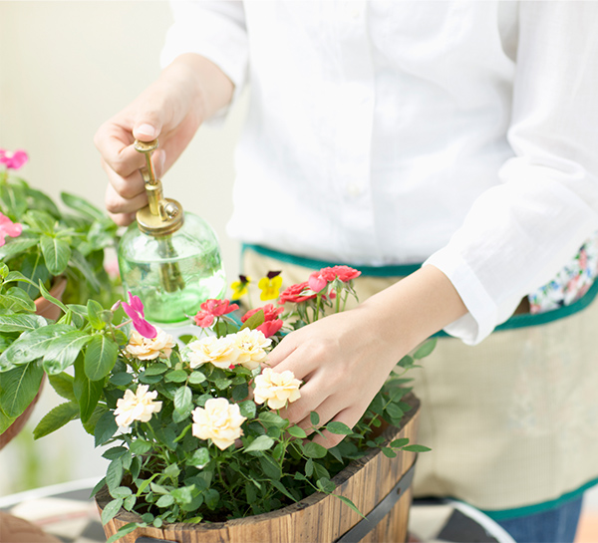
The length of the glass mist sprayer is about one hundred sixty-two millimetres.
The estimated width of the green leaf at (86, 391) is twenty-one millimetres.
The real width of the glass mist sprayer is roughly eighty-seven millimetres.
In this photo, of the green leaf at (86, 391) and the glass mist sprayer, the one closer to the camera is the green leaf.
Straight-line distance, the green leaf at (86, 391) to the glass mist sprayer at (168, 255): one hundred seventy millimetres.
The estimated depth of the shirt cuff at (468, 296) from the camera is seven hundred eighty-two millimetres.
